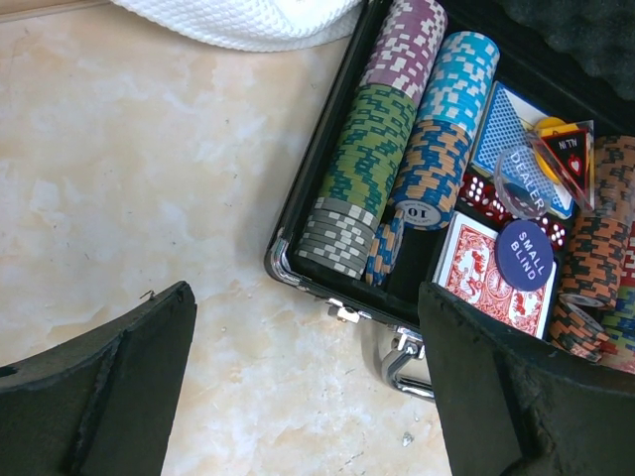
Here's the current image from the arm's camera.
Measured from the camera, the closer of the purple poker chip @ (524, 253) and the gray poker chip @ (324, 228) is the gray poker chip.
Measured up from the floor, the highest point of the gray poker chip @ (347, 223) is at 4.8 centimeters.
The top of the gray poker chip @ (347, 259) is 4.8 centimeters above the floor.
